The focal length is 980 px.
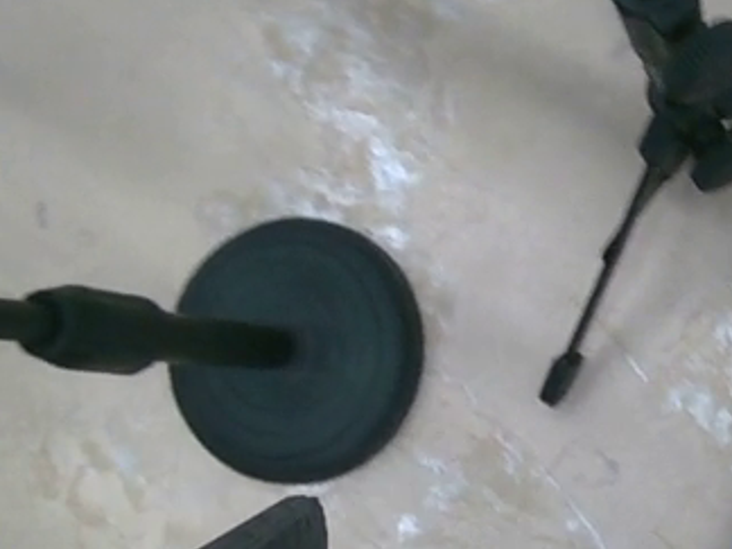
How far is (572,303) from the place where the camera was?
38.0 centimetres

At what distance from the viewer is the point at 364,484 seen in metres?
0.405

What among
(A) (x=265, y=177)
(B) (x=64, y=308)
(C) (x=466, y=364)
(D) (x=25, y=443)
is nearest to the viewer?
(B) (x=64, y=308)

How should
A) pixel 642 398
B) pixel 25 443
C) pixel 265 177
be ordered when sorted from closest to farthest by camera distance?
pixel 642 398, pixel 265 177, pixel 25 443

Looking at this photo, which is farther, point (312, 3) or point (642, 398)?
point (312, 3)

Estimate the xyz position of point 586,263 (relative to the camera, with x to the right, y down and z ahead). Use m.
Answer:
(0.087, -0.005, 0.380)

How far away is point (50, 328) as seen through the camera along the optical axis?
0.285m

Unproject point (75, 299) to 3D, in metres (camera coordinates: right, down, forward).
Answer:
(-0.078, 0.008, 0.292)

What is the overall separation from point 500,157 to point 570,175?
0.099 feet

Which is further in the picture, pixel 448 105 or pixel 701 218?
pixel 448 105

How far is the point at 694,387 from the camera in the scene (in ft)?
1.171

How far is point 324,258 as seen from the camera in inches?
16.32

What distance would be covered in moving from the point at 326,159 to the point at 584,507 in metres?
0.181

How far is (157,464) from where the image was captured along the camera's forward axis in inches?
17.50

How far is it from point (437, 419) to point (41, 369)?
18.8 cm

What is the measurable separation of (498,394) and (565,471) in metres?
0.041

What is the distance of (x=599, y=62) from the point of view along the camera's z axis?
38.9 cm

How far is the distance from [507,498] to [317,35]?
21.2 centimetres

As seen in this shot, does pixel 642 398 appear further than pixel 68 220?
No

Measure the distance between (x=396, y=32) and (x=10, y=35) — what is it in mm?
191

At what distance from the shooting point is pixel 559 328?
381mm

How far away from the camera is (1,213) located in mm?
493

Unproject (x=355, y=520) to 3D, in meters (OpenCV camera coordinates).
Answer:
(-0.003, 0.101, 0.405)
